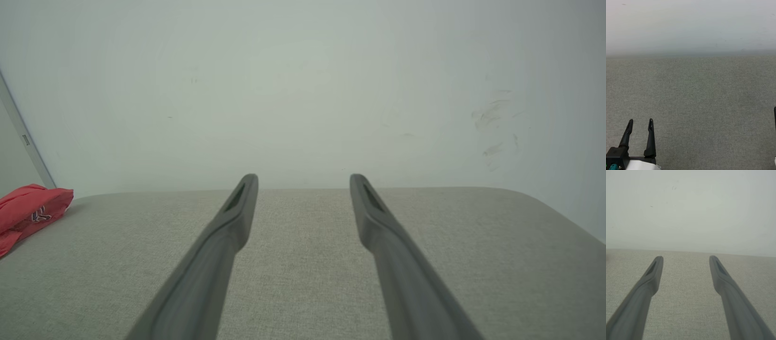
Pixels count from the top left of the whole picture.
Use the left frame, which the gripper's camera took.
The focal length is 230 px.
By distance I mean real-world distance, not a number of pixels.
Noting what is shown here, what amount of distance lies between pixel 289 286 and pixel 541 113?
692 millimetres

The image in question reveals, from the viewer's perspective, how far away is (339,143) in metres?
0.623

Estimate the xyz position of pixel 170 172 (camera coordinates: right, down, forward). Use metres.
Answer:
(-0.425, 0.016, 0.739)

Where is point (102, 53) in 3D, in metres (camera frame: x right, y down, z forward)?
(-0.569, -0.326, 0.630)

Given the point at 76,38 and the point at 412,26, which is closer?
the point at 412,26

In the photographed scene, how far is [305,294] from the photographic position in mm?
249

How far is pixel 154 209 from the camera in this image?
0.471 m

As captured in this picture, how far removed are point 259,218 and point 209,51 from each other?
463mm

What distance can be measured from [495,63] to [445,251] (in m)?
0.475

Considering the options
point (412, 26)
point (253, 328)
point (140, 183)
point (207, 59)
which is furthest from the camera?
point (140, 183)

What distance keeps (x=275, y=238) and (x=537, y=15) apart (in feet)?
2.298

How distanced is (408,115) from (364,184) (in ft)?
1.794

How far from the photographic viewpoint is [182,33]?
58.0 centimetres

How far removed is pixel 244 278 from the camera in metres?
0.277

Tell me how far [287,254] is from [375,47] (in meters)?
0.493

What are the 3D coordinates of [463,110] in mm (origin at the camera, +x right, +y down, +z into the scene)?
(391, -139, 546)

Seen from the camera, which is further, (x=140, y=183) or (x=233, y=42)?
(x=140, y=183)

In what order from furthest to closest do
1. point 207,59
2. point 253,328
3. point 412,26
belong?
point 207,59 → point 412,26 → point 253,328

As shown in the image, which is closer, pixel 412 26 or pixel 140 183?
pixel 412 26

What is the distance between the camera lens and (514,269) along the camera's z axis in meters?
0.254

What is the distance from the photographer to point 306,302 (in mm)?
241

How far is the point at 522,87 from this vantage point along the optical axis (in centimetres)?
50.7

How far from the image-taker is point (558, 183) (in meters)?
0.572
